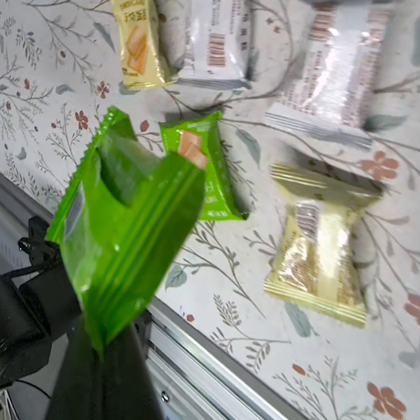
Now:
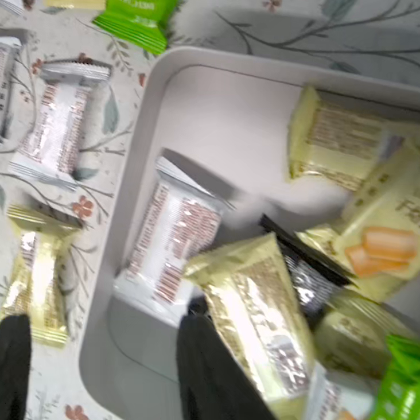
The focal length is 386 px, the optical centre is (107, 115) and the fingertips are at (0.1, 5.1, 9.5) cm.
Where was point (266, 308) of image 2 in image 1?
out of view
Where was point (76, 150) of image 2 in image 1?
[370, 95]
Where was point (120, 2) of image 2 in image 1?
out of view
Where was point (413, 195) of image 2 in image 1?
out of view
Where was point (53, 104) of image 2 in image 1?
[330, 38]
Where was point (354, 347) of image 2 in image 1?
out of view
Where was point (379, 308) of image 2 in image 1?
out of view
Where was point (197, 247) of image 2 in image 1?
out of view
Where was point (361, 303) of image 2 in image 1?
out of view
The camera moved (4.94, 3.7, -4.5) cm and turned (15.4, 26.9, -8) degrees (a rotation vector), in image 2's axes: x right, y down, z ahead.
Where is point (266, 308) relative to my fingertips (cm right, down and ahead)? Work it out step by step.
Match in image 1: out of view, so can't triangulate
Depth ≈ 20.3 cm
Right of the camera ≈ 8.4 cm
Down from the camera ≈ 9.5 cm
Offset = (right, down, depth) − fingertips = (8.4, 9.5, 20.3) − (0.1, 5.1, 9.5) = (8.3, 4.4, 10.8) cm
Between the fingers? no
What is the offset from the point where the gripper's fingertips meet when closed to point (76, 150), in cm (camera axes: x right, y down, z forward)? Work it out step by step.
Match in image 1: (370, 95)
Lens distortion: small
Without the rotation = (370, 95) rotated by (-15.4, -26.9, 8) degrees = (154, 216)
Parallax in x = 154 − 76 = 78 px
Pixels from centre = 154 − 107 = 47 px
Depth = (focal length × move right − pixels from centre × move ahead) / parallax = (386 × 4.94 − 47 × (-4.5)) / 78 = (1906.84 − (-211.5)) / 78 = 2118.34 / 78 = 27.2 cm
Right of the camera ≈ -2.2 cm
Down from the camera ≈ 2.3 cm
Offset = (right, down, depth) − fingertips = (-2.2, 2.3, 27.2) − (0.1, 5.1, 9.5) = (-2.3, -2.8, 17.7) cm
Between the fingers? no
